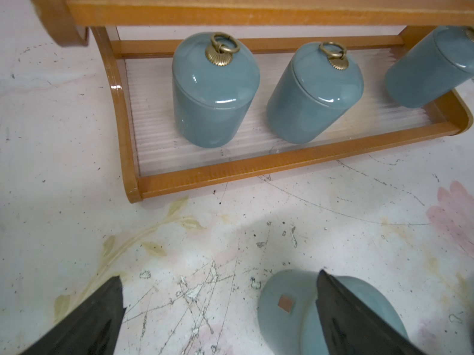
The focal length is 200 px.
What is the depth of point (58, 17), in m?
0.08
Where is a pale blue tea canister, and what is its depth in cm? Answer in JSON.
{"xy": [318, 90], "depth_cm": 18.3}
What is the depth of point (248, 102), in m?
0.17
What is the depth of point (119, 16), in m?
0.09
